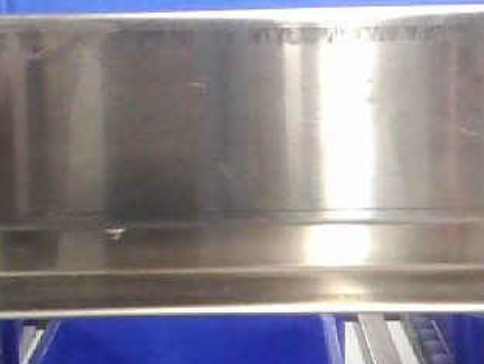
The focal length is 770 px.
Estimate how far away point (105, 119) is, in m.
0.242
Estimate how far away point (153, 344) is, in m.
0.901
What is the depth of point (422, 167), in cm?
24.6
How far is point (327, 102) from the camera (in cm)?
24.1
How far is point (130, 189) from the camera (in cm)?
24.9
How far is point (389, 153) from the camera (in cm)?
24.5
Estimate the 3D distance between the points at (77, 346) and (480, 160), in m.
0.735
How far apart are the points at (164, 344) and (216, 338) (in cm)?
6.1
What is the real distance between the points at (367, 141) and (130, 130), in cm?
7.5
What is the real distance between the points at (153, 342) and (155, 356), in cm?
1.9
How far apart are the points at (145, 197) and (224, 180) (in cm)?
2.6
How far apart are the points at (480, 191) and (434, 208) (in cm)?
1.5
